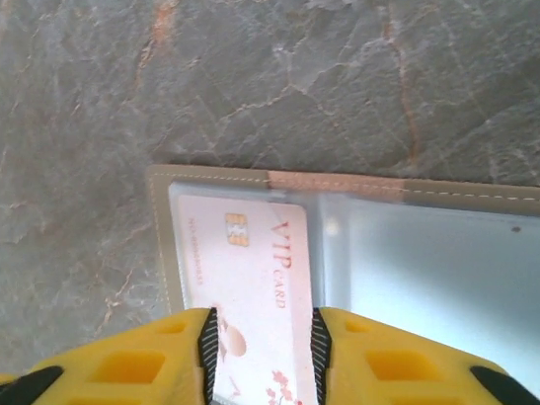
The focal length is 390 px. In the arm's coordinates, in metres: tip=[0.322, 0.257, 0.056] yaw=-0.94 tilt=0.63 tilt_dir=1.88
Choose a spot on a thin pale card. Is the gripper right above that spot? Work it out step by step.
Thin pale card: pixel (243, 249)
Going straight down, the gripper lands at: (323, 272)
Error right in the image: about -0.029 m
Error up in the image: about 0.000 m
Image right, in the arm's axes = (cos(yaw), sin(yaw)) = (cos(-0.94), sin(-0.94)) = (0.590, -0.808)
Image up, in the arm's axes = (-sin(yaw), cos(yaw)) = (0.808, 0.590)
Move = error right * image right + error up * image up = -0.029 * (0.590, -0.808) + 0.000 * (0.808, 0.590) = (-0.017, 0.023) m
Goal = tip + move = (0.322, 0.257) + (-0.017, 0.023) = (0.305, 0.280) m
Length of the move = sqrt((-0.017)^2 + 0.023^2) = 0.029 m
Lined up (within 0.02 m)? 0.029 >= 0.02, so no
